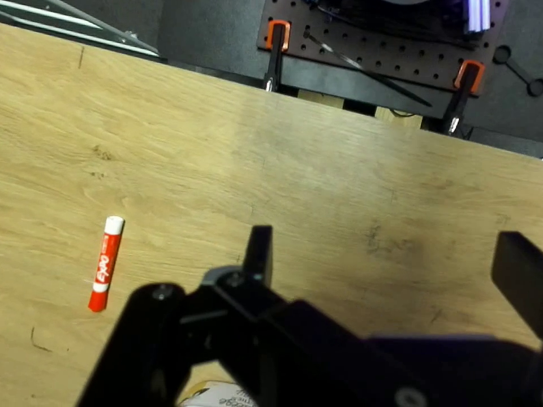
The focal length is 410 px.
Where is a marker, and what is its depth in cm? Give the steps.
Pixel: (106, 262)
Endpoints: (96, 312), (116, 216)
Span in the image = √((116 - 96)² + (312 - 216)²) = 98 px
Real span ≈ 12.7 cm
Distance = focal length · real span / span in the image = 410 · 12.7 / 98 = 53.1 cm
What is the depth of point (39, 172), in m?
0.501
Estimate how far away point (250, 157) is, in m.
0.477
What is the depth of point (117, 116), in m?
0.483
